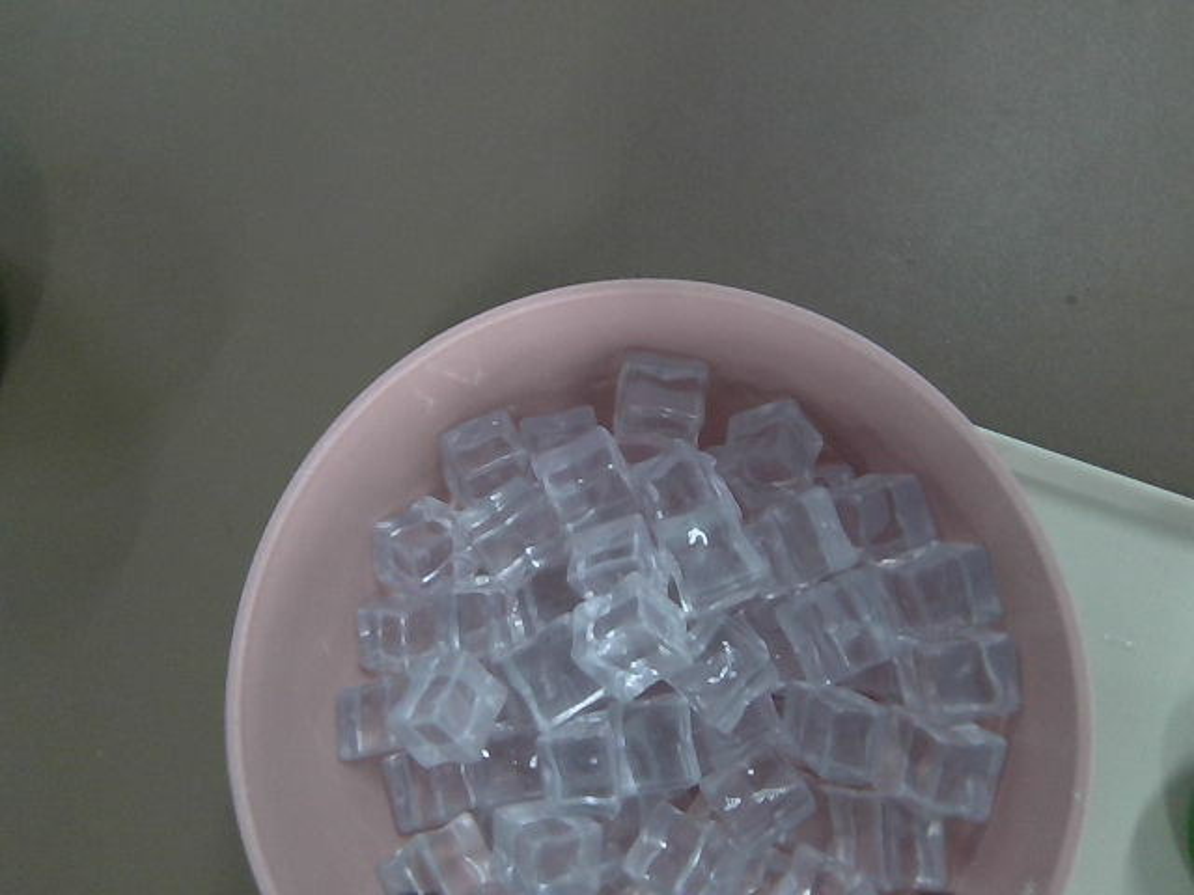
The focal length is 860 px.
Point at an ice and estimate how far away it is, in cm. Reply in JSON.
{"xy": [627, 633], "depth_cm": 22.5}
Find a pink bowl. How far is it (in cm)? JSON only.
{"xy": [312, 812], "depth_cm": 22.8}
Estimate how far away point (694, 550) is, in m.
0.236
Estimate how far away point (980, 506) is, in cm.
21.1
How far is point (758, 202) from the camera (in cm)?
31.9
